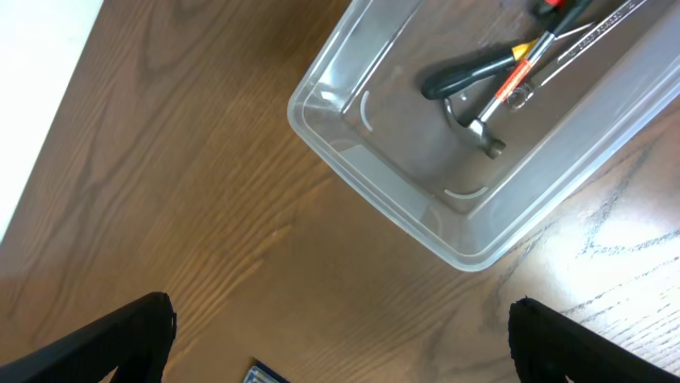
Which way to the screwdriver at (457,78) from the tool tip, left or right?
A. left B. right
B.
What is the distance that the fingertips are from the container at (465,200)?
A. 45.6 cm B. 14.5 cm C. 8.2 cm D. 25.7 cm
D.
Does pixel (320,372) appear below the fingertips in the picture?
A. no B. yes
B.
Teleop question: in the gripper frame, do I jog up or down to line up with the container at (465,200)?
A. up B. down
B.
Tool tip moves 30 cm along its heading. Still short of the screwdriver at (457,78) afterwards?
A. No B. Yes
A.
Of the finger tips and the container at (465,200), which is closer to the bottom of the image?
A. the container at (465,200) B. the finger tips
B.
